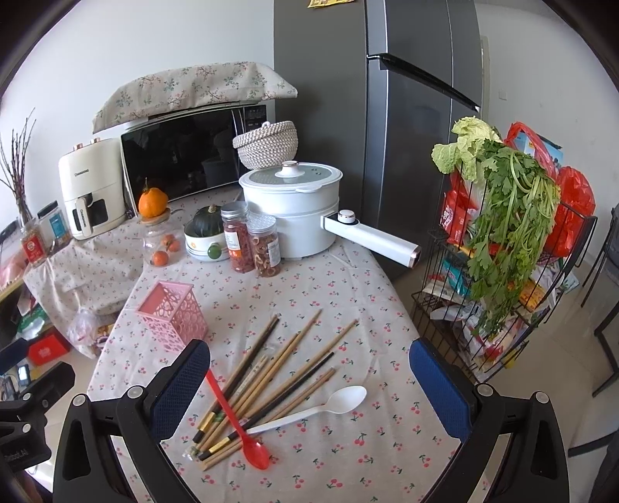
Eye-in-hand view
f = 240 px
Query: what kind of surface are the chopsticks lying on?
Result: They're on a table covered with a light cloth with a small floral print.
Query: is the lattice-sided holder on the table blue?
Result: no, it's pink
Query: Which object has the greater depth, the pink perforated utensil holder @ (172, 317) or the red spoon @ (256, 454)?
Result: The pink perforated utensil holder.
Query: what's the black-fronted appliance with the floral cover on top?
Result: a microwave oven
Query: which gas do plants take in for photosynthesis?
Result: carbon dioxide
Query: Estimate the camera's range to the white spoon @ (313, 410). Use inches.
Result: 10.2 in.
